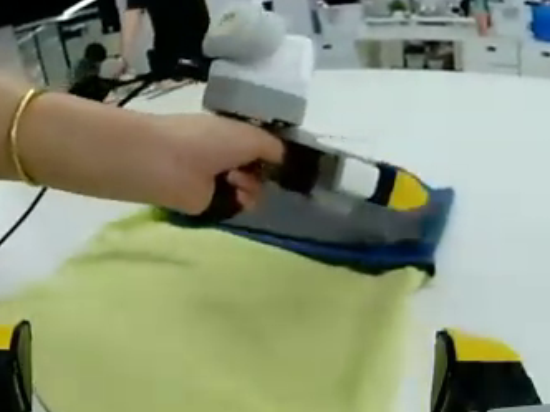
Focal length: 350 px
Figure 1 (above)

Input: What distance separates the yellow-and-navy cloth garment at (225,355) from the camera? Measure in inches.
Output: 9.3 inches
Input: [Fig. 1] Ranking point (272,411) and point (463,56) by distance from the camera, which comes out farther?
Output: point (463,56)
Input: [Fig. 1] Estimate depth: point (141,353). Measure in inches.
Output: 9.5 inches
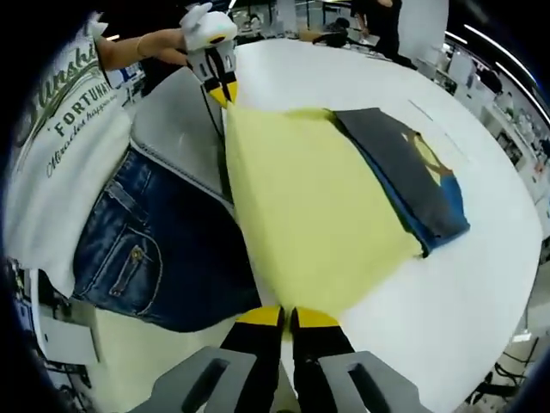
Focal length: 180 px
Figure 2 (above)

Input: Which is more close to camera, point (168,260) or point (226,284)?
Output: point (168,260)
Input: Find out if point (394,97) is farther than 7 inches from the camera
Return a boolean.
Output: true
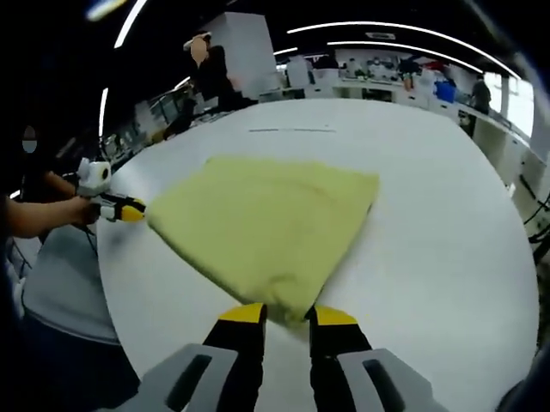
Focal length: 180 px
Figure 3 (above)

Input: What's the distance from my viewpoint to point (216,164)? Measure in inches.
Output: 13.8 inches
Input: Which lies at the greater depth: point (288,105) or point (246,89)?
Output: point (246,89)
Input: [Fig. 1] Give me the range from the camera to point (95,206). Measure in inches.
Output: 18.3 inches
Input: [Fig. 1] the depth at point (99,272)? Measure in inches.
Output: 12.9 inches
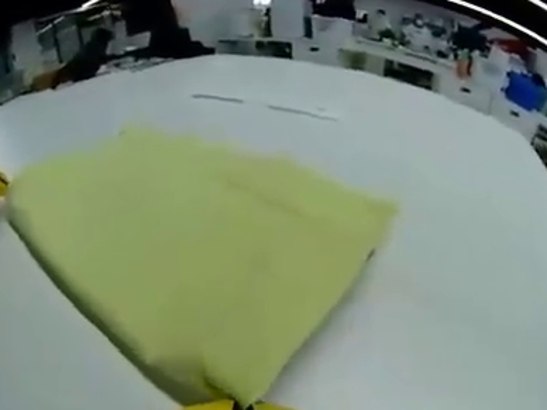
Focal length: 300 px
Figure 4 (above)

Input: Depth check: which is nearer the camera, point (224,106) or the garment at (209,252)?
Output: the garment at (209,252)
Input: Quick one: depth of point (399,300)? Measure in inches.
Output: 6.6 inches
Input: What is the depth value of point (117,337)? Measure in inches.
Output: 5.4 inches
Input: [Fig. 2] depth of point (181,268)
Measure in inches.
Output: 7.9 inches
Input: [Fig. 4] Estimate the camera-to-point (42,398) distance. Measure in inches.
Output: 4.0 inches
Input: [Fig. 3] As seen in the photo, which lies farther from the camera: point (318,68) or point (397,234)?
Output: point (318,68)
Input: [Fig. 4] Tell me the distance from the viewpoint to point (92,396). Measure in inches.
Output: 4.3 inches
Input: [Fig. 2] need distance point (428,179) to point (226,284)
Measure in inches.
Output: 15.6 inches
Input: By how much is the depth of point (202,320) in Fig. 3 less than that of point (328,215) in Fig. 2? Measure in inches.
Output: 3.0 inches
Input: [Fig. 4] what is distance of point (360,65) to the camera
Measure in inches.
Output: 99.3 inches
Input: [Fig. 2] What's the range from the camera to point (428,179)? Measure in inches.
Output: 9.1 inches
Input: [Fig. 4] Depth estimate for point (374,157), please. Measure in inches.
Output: 12.8 inches
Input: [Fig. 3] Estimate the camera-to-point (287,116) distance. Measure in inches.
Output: 22.9 inches
